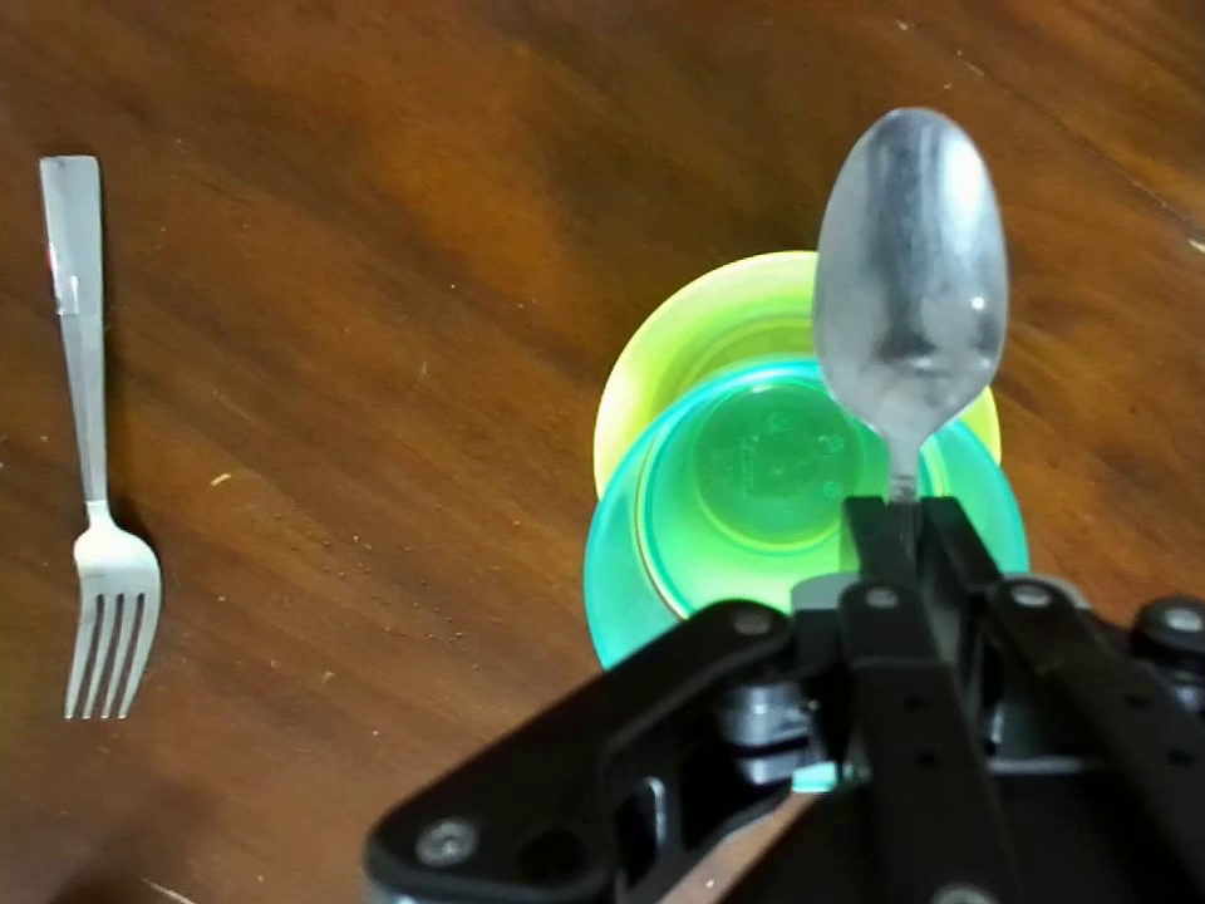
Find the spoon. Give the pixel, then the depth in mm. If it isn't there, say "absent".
x=913, y=269, 159 mm
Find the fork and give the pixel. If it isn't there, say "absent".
x=87, y=402
